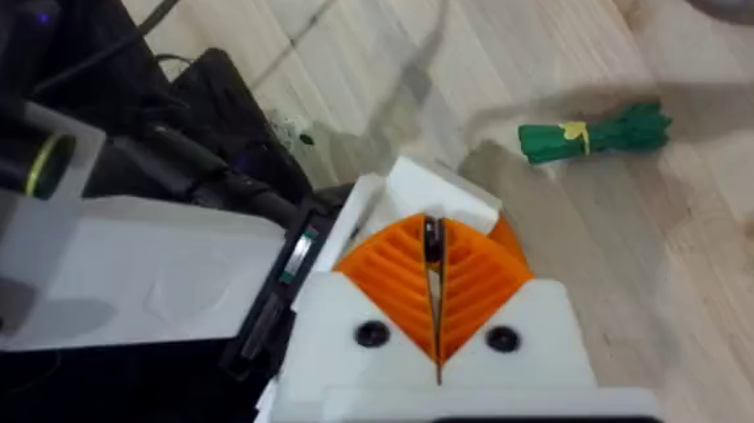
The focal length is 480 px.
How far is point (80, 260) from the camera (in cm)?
16.0
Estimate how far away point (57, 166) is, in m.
0.134
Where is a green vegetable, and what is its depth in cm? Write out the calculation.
Position in the image: (594, 137)
Edge pixels: (518, 141), (671, 122)
Apparent size = √((671 - 518)² + (141 - 122)²) = 154 px
Physical size ≈ 9.9 cm
Depth = focal length · physical size / apparent size = 480 · 9.9 / 154 = 30.9 cm
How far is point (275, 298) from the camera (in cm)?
22.1
